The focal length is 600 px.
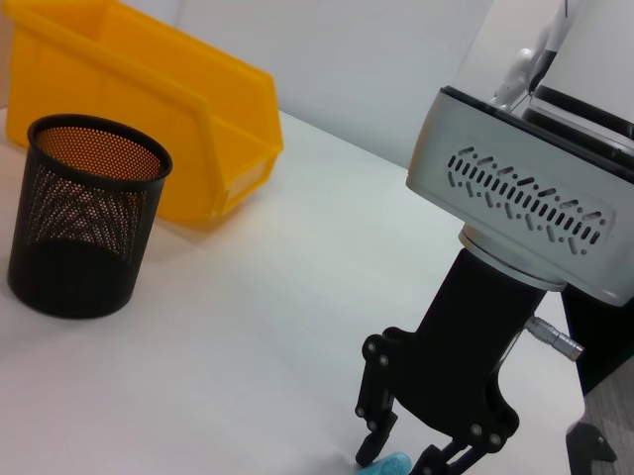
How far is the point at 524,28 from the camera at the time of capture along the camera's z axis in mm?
2310

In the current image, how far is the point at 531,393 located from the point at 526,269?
0.287 meters

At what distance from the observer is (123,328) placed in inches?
15.28

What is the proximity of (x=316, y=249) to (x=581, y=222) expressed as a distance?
1.158 ft

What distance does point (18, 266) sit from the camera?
14.30 inches

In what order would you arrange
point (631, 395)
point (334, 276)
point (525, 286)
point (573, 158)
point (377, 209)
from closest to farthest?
point (573, 158) < point (525, 286) < point (334, 276) < point (377, 209) < point (631, 395)

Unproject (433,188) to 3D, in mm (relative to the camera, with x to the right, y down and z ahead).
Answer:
(52, -22, 255)

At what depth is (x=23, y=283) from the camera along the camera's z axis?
364 millimetres

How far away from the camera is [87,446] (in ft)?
1.014

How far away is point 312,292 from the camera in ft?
1.653

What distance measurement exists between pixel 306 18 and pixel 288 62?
66 mm

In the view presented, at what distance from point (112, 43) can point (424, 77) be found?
0.433 meters

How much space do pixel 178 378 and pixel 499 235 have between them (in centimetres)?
21.7

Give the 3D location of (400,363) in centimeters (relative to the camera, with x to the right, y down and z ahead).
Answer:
(4.4, 6.0, 29.3)

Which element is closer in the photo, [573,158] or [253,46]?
[573,158]

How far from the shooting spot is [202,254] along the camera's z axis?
49.2 centimetres

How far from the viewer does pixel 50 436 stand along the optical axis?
1.002 feet

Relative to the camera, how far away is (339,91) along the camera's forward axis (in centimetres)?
87.4

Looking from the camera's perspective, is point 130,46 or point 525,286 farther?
point 130,46

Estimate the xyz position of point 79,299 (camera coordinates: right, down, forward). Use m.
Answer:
(-0.140, 0.036, 0.369)

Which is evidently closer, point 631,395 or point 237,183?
point 237,183

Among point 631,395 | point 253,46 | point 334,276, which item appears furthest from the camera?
point 631,395

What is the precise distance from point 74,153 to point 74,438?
17.8 cm
